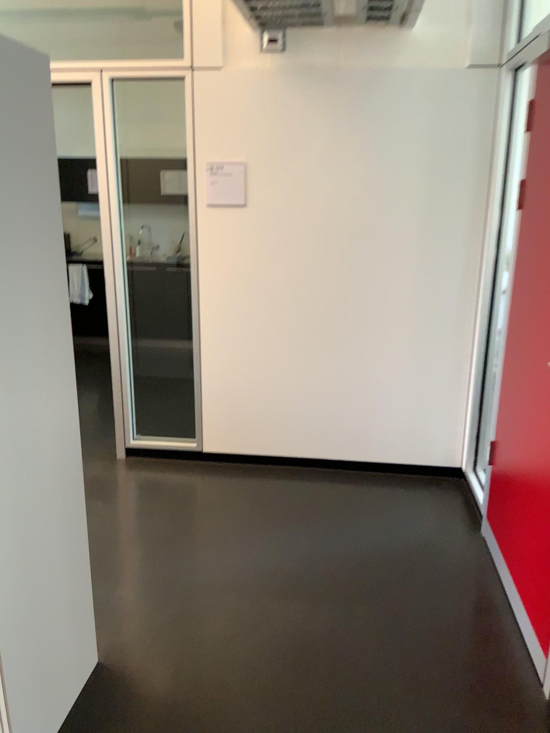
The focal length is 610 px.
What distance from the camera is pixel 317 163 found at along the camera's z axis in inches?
123

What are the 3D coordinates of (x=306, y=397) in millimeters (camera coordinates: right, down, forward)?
(186, 225, 3461)

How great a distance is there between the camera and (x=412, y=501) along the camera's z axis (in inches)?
127

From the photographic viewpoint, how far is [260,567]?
2.64 meters

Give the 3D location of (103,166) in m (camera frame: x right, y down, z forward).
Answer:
(-0.91, -1.02, 3.23)

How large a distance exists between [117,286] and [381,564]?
2.01 meters

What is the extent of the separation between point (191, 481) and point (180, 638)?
128 cm

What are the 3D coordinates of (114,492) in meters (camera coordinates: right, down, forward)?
(-0.86, 0.73, 3.30)

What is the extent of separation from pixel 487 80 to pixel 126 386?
2510mm

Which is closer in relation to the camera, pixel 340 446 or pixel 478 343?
pixel 478 343

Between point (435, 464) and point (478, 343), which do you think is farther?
point (435, 464)

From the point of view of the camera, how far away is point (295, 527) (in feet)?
9.76

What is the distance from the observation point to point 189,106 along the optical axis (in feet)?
10.3

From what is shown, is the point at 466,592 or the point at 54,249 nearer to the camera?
the point at 54,249

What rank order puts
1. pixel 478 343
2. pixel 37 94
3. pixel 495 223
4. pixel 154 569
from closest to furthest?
pixel 37 94, pixel 154 569, pixel 495 223, pixel 478 343

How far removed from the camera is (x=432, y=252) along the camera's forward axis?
3189mm

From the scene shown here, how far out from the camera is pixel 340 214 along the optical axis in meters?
3.18

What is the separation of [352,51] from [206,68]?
734mm

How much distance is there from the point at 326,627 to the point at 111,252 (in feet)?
7.28

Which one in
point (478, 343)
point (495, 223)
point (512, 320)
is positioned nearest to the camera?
point (512, 320)

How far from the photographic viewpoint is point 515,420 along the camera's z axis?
7.85 feet

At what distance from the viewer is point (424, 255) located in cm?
320

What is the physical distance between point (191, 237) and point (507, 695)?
252 centimetres
